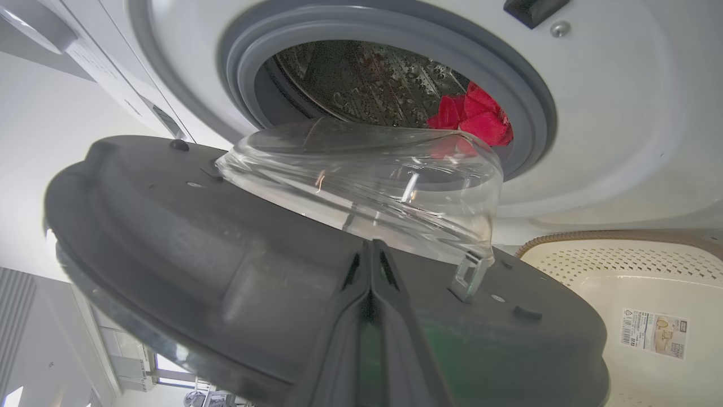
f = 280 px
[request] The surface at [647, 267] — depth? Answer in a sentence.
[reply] The camera is separated from the surface at [647, 267] by 393 mm.
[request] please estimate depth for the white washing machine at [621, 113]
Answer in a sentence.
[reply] The z-distance from the camera to the white washing machine at [621, 113] is 185 mm.
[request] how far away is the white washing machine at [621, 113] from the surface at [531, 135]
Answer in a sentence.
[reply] The distance from the surface at [531, 135] to the white washing machine at [621, 113] is 63 mm.
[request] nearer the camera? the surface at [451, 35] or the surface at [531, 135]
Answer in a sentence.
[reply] Measured from the camera, the closer of the surface at [451, 35] and the surface at [531, 135] is the surface at [451, 35].
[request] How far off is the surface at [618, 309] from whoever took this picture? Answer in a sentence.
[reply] From the lens, the surface at [618, 309] is about 426 mm away.
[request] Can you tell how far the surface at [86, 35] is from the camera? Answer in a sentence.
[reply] In this image, the depth of the surface at [86, 35] is roughly 242 mm.
